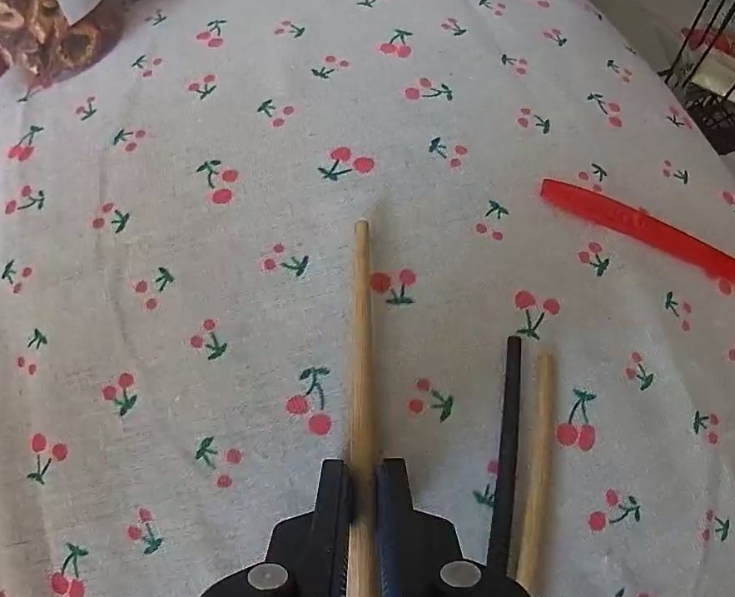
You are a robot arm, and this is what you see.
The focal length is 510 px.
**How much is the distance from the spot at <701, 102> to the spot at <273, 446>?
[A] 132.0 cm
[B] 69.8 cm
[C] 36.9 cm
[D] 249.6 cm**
C

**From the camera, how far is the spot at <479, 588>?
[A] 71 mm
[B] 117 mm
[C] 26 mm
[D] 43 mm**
A

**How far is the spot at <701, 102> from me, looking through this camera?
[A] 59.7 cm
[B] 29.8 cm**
B

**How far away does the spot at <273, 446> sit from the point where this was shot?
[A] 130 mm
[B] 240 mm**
A

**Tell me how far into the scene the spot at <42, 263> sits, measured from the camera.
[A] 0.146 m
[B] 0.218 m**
A

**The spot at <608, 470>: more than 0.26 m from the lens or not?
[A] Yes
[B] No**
B

